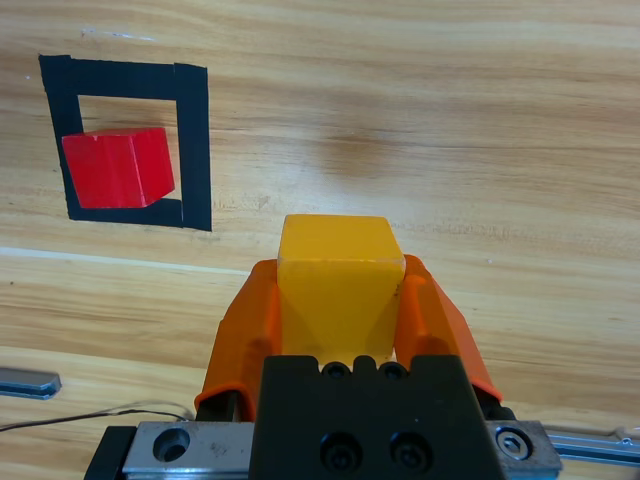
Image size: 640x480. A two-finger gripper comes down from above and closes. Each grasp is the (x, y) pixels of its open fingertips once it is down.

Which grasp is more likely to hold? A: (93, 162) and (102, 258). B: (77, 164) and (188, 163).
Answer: B

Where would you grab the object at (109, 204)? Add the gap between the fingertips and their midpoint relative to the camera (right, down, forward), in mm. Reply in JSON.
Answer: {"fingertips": [[121, 88], [142, 228]], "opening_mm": 85, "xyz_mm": [-114, -52, 239]}

